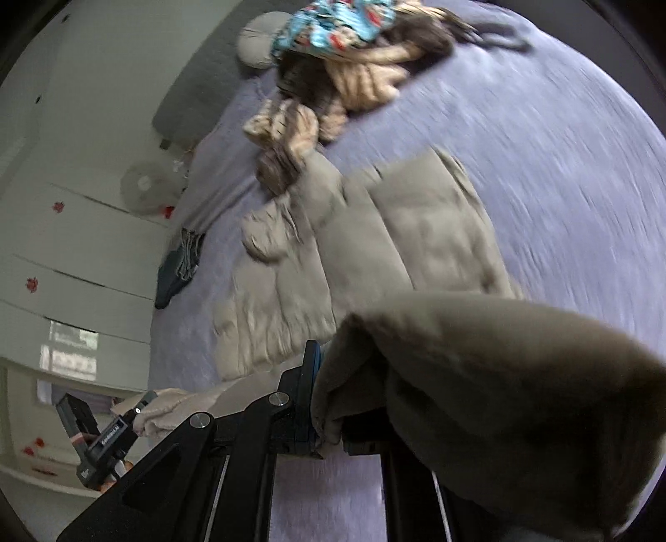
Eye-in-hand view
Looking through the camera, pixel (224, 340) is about 0.45 metres away.
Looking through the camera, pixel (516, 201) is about 0.21 metres away.
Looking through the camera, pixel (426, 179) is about 0.26 metres away.
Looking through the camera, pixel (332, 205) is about 0.35 metres away.
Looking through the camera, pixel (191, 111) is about 1.30 metres away.
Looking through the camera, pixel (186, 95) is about 1.16 metres away.
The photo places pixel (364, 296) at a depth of 0.26 metres.
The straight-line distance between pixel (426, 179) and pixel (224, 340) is 0.43 metres.
